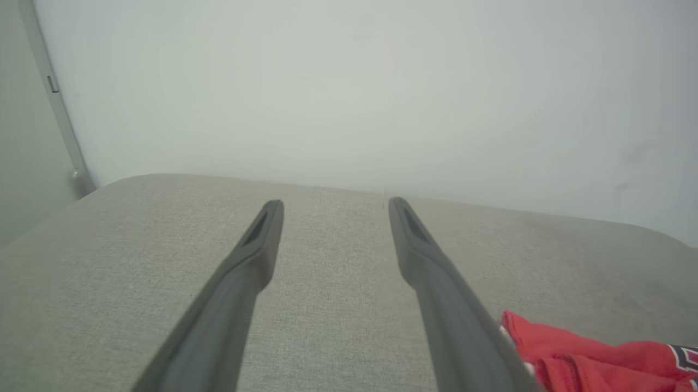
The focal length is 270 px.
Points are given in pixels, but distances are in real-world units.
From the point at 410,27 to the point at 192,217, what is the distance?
515 millimetres

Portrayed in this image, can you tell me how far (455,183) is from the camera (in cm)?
67.8

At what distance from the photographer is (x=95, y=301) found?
0.771 ft

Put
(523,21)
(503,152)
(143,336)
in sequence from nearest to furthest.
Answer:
(143,336)
(523,21)
(503,152)

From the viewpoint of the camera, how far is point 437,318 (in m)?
0.063

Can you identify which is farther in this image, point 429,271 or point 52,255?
point 52,255

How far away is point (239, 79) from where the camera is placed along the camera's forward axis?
1.873ft

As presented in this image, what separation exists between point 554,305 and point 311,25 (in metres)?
0.591

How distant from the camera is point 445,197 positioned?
2.280 feet

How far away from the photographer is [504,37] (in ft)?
1.739

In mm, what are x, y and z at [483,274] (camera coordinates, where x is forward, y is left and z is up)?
(318, -163, -106)

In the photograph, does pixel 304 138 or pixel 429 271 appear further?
pixel 304 138

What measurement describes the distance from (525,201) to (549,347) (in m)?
0.579

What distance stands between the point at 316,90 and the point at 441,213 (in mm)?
363

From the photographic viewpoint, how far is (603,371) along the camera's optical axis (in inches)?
7.75

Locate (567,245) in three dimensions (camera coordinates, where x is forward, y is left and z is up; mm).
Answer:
(398, -337, -92)

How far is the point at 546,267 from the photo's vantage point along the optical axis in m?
0.343

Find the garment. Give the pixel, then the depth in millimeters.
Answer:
(589,354), 213 millimeters
